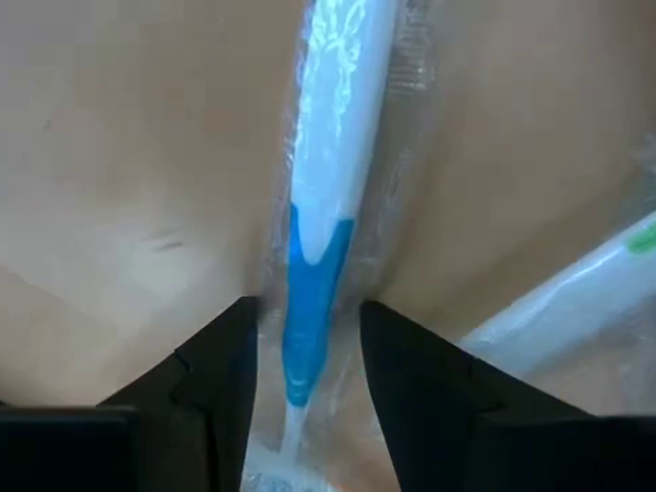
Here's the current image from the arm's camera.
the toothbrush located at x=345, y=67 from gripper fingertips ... 6 cm
